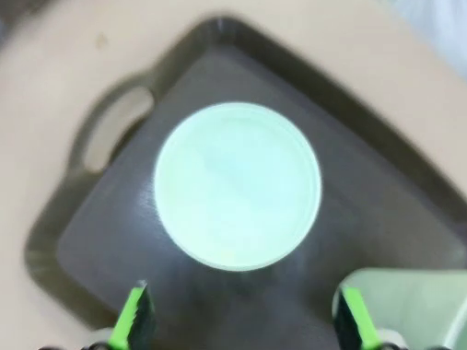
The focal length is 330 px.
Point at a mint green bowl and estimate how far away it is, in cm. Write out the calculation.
Position in the image: (238, 184)
Edges: (237, 102), (237, 271)
Size in the image = 271 - 102 = 169 px
Actual size ~ 11.5 cm
Depth = focal length * actual size / size in the image = 330 * 11.5 / 169 = 22.5 cm
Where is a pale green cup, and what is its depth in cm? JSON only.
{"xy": [457, 330], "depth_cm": 11.7}
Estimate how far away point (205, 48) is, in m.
0.28
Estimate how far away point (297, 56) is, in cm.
26.4
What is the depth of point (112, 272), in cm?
25.8
